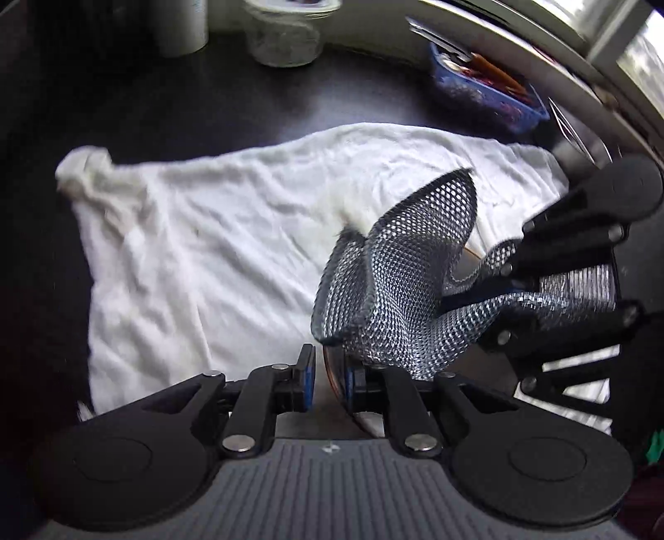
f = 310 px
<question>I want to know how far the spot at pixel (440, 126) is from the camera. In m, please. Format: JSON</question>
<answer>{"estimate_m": 0.30}</answer>
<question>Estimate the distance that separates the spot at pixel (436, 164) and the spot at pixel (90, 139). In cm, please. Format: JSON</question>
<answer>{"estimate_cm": 34}</answer>
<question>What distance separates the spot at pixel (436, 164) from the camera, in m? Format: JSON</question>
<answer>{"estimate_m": 0.27}</answer>
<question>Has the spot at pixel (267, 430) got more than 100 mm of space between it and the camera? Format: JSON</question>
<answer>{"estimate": false}</answer>
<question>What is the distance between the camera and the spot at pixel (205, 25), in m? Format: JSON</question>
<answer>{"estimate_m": 0.27}</answer>
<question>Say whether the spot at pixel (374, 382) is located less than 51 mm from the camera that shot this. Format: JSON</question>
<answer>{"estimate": false}</answer>
